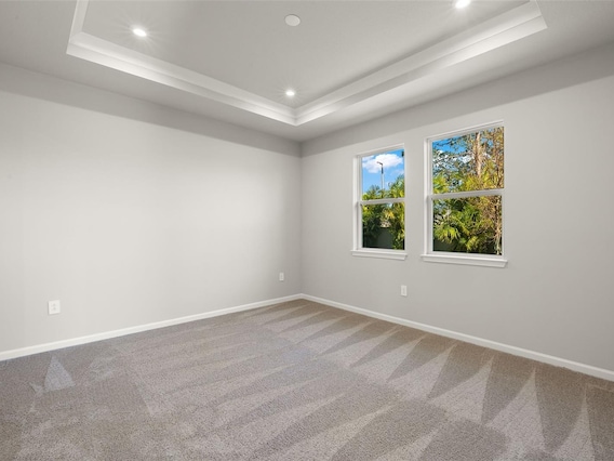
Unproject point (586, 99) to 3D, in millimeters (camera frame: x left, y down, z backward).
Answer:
(-2213, -1038, -2388)

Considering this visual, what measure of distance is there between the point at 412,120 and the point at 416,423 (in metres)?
3.02

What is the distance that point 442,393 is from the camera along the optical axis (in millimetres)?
2150

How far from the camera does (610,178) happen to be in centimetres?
228

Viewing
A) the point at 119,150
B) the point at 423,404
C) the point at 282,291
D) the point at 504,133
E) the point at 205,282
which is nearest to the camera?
the point at 423,404

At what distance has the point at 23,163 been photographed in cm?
288

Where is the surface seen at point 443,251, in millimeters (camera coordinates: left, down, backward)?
(-1523, 234, -3408)

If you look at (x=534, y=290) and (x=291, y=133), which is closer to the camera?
(x=534, y=290)

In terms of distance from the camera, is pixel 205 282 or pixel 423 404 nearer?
pixel 423 404

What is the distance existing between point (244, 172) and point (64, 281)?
7.75ft

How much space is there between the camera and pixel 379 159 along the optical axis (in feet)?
13.5

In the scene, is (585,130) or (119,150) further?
(119,150)

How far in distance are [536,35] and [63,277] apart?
449 cm

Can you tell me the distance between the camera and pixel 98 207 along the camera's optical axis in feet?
10.7

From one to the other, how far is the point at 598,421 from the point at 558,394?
11.7 inches

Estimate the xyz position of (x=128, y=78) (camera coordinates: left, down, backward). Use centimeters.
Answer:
(168, -143, -300)

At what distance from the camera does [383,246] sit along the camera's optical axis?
160 inches

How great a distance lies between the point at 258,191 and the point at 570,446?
3998 millimetres

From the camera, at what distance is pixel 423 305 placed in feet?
11.3

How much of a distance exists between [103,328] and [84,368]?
74 centimetres

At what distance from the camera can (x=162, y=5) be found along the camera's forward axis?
2.24m

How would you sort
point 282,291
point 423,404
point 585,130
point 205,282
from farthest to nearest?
point 282,291
point 205,282
point 585,130
point 423,404

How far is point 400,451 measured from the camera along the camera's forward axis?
1.60 meters
